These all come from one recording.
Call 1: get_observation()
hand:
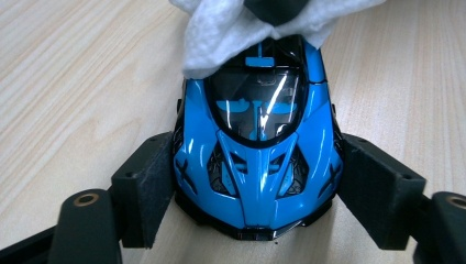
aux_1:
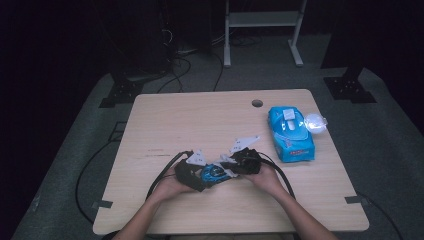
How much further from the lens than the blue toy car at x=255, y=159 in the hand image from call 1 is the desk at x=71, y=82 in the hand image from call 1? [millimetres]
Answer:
Around 52 millimetres
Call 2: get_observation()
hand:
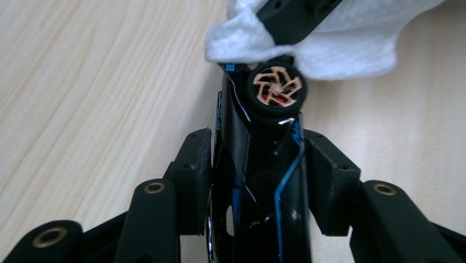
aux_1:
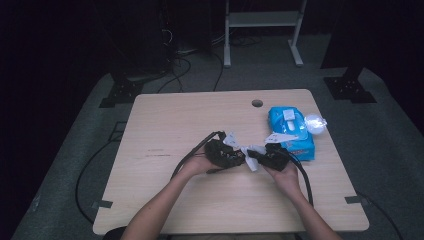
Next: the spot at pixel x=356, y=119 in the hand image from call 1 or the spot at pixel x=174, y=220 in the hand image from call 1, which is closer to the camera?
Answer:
The spot at pixel x=174, y=220 in the hand image from call 1
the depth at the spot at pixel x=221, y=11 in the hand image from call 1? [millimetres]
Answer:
Around 82 millimetres
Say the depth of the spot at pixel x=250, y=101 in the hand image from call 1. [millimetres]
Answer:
Around 88 millimetres
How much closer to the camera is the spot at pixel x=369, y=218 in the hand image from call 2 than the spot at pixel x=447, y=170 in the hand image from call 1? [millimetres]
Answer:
54 millimetres
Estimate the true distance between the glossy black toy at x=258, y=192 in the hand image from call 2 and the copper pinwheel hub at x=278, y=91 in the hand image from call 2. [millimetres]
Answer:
Around 32 millimetres
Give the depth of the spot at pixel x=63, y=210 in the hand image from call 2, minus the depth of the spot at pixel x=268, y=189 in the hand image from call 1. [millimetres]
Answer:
66 millimetres
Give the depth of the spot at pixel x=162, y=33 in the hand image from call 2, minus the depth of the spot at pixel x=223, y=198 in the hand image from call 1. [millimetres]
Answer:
102 millimetres
